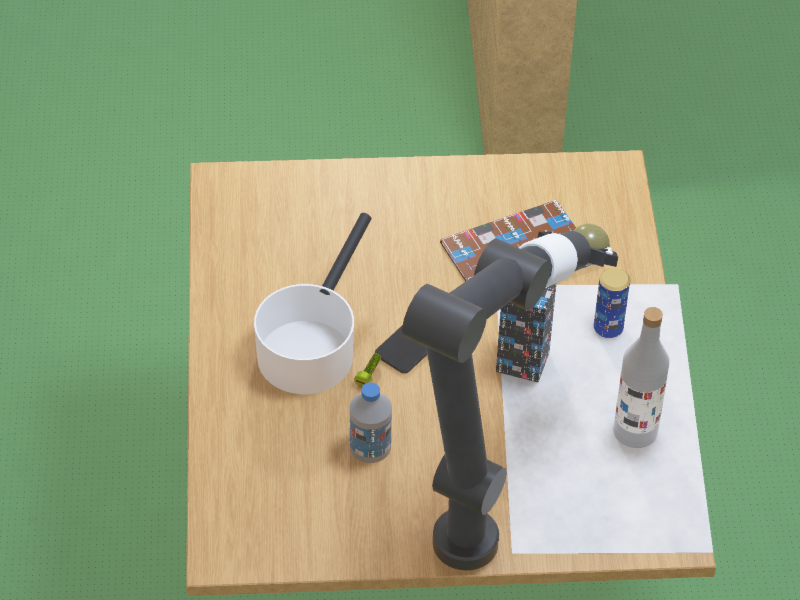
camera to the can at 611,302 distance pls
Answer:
3.85 m
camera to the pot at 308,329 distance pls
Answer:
3.92 m
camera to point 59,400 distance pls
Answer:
4.89 m
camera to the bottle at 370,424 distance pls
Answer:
3.66 m
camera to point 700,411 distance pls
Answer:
4.90 m
